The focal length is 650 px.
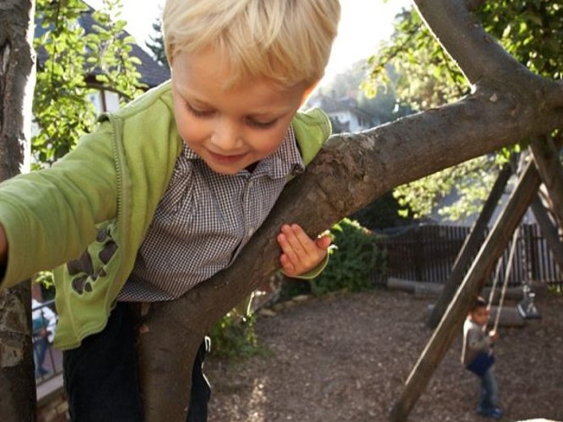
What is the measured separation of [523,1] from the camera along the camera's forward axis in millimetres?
4716

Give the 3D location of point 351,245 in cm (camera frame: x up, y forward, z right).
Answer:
(-73, 1399, 149)

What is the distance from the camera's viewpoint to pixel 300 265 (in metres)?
1.55

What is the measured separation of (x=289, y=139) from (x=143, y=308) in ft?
1.83

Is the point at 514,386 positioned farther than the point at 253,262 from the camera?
Yes

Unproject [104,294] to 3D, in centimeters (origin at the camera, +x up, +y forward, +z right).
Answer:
(-19, 148, -41)

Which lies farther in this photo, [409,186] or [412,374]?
[409,186]

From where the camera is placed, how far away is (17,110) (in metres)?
1.76

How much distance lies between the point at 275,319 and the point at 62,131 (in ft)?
23.3

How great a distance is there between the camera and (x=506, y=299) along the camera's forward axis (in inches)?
452

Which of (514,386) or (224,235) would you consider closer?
(224,235)

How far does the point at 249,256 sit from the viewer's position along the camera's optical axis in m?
1.54

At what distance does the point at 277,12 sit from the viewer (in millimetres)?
1263

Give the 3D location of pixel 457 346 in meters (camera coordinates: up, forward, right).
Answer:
(-1.84, 8.94, 2.39)

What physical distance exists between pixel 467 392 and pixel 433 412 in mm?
613

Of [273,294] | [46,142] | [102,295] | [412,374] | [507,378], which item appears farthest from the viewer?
[273,294]

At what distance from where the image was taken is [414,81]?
14.8 m

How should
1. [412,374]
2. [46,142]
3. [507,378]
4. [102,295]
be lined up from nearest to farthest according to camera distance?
[102,295], [46,142], [412,374], [507,378]

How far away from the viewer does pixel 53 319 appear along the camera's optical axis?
297 inches

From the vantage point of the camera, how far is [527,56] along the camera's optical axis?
16.4 feet

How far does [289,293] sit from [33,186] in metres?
11.9

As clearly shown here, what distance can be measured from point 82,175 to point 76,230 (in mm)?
168

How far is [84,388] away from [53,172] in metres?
0.65
